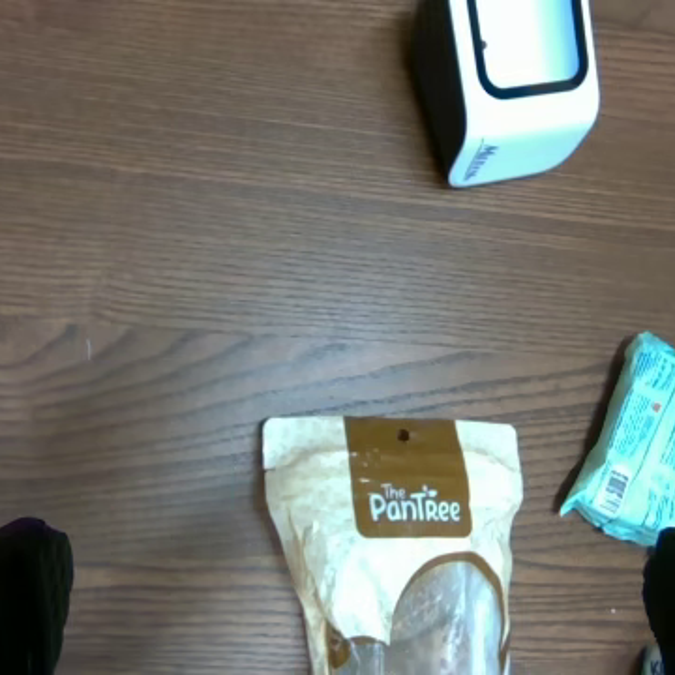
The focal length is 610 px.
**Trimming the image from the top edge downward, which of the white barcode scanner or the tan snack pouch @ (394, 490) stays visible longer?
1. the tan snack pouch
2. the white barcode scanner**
1

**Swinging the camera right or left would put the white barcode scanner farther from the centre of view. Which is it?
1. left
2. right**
1

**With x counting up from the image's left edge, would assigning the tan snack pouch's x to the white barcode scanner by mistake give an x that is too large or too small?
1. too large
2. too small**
2

